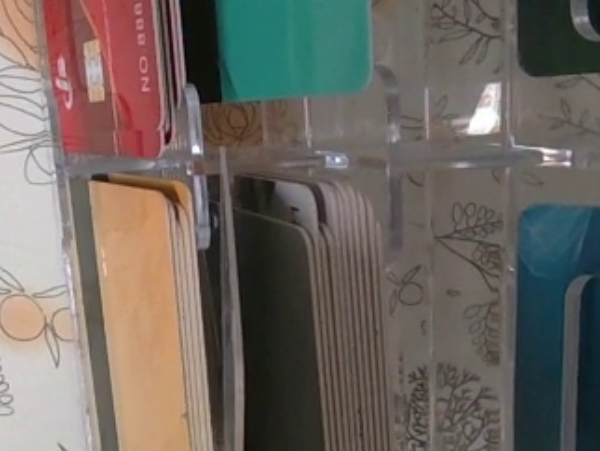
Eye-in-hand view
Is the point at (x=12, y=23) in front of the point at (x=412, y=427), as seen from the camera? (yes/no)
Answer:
Yes
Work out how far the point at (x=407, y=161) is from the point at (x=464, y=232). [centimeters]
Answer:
About 2.3 centimeters
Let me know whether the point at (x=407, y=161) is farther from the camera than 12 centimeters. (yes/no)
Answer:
Yes
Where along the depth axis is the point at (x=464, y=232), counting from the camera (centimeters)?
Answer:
About 18.1 centimeters
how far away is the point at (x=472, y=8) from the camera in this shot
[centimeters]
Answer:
About 17.3 centimeters
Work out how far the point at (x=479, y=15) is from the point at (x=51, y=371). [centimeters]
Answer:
About 13.0 centimeters
